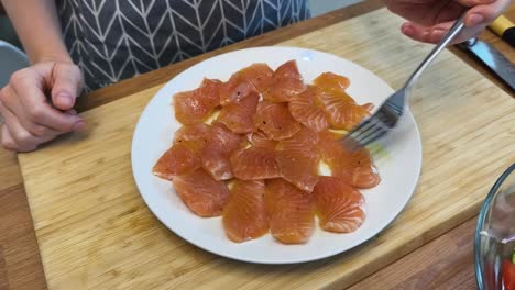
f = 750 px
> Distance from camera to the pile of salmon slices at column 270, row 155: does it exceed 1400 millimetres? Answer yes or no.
No
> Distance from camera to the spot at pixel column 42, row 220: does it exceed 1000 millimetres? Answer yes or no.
No
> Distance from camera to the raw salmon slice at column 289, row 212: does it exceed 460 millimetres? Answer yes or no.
Yes
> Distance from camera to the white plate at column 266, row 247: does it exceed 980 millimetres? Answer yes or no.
No
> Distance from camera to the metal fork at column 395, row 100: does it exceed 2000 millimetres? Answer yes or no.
No
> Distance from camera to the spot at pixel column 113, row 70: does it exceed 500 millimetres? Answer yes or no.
Yes
